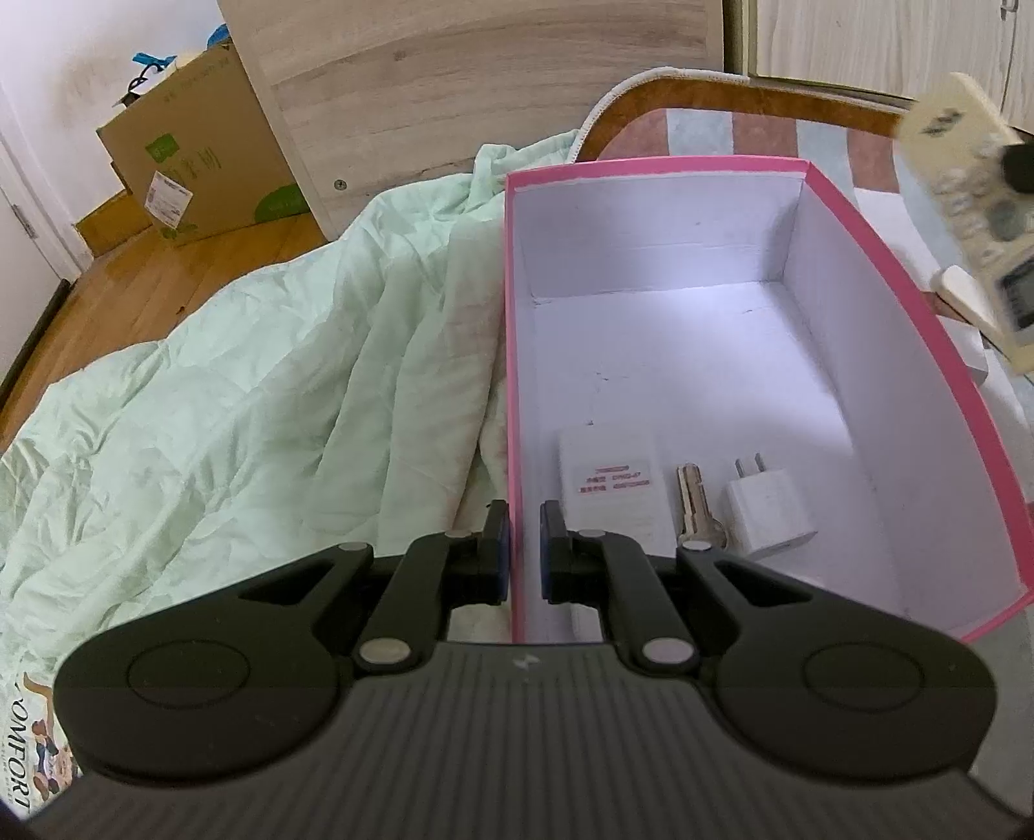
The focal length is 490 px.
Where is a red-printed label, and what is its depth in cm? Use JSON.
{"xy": [611, 482], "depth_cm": 24.4}
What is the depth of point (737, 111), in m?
0.35
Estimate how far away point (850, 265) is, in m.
0.23
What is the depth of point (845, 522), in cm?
21.8
